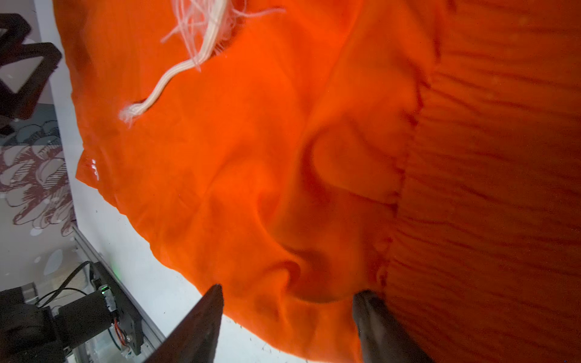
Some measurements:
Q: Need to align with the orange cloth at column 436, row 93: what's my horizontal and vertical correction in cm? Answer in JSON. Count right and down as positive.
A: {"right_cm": 5.1, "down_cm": -8.0}
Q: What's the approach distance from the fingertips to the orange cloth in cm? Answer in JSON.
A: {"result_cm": 1.2}
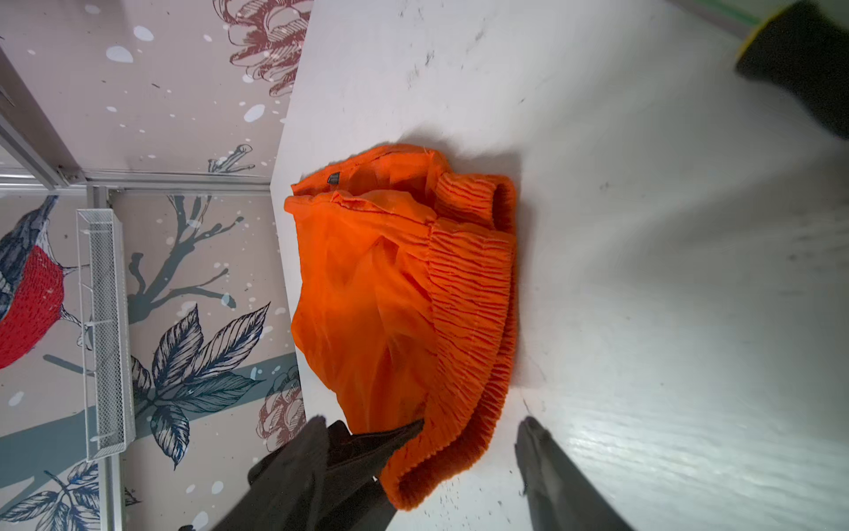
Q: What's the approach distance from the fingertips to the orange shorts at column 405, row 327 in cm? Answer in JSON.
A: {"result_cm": 12.2}
